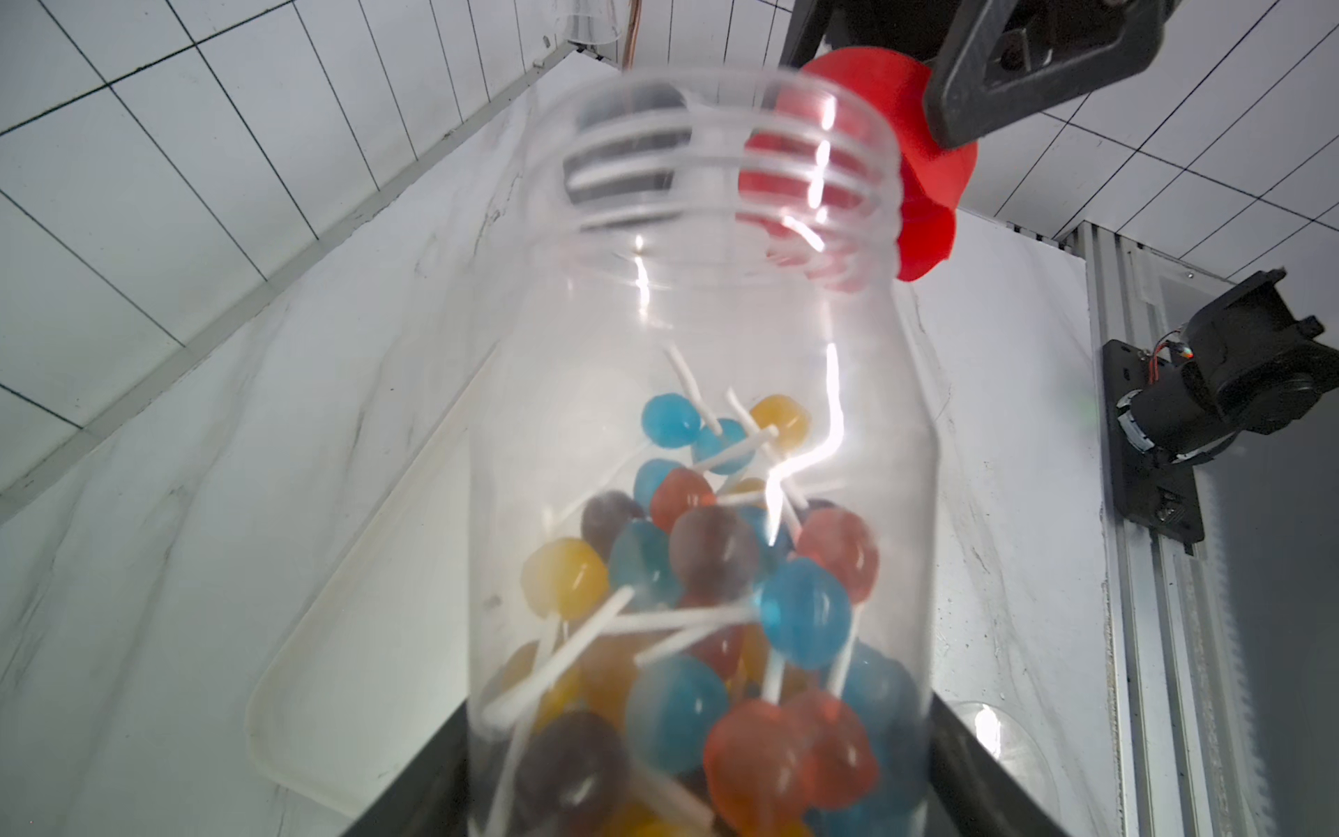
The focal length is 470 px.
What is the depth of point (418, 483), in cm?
31.9
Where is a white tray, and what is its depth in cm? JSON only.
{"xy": [360, 687], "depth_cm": 26.4}
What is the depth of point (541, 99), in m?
0.55
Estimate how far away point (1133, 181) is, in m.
0.56
